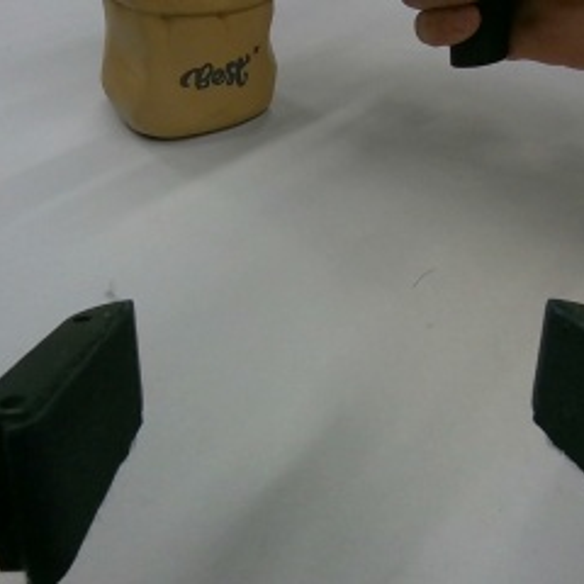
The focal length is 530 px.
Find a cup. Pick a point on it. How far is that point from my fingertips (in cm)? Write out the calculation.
Where the fingertips would meet: at (344, 322), depth ≈ 11.2 cm
Cup: at (188, 64), depth ≈ 22.5 cm
Forward = object depth - fingertip depth = 22.5 - 11.2 = 11.3 cm
Right of the fingertips ≈ -5.6 cm
Down from the fingertips ≈ -10.4 cm
Straight-line distance = sqrt(forward^2 + right^2 + down^2) = sqrt(11.3^2 + (-5.6)^2 + (-10.4)^2) = 16.3 cm
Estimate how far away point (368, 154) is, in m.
0.259
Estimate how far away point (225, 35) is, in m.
0.221
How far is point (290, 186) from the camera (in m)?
0.239
